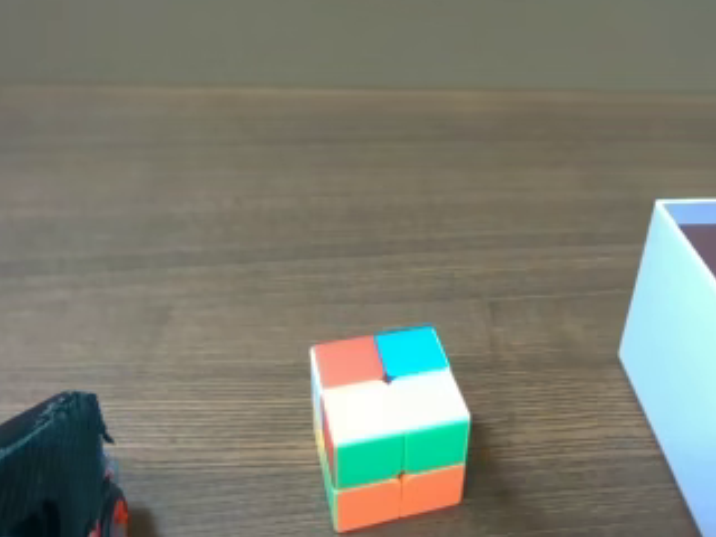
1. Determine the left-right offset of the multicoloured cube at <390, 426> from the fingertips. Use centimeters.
Left by 2.2 cm
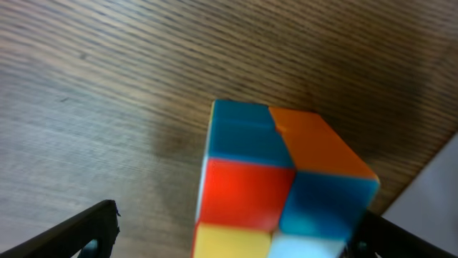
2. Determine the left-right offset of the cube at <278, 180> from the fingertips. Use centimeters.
Right by 1.5 cm
